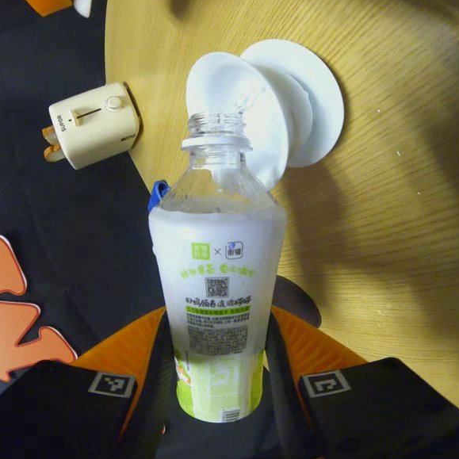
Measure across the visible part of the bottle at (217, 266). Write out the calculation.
Physical size: about 5.0 cm
Endpoints: (160, 276), (280, 256)
Apparent size = sqrt((280 - 160)^2 + (276 - 256)^2) = 122 px
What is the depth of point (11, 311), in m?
0.427
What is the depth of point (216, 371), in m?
0.098
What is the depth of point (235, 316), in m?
0.094
